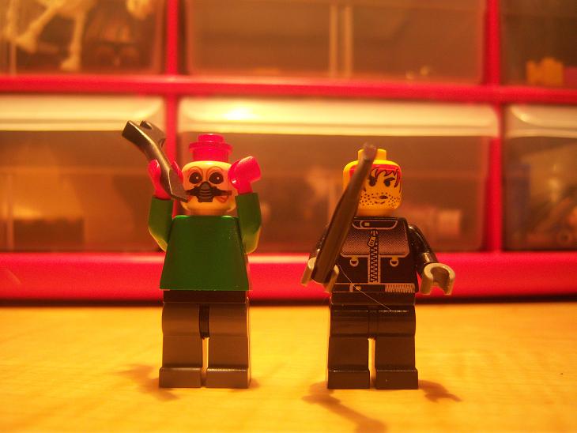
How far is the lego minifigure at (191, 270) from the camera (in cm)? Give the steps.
Endpoints: (201, 134), (201, 387)
True span ≈ 4.4 cm
Span in pixels = 387 - 134 = 253 px
Focal length ≈ 600 px
Depth = focal length * true span / span in pixels = 600 * 4.4 / 253 = 10.4 cm
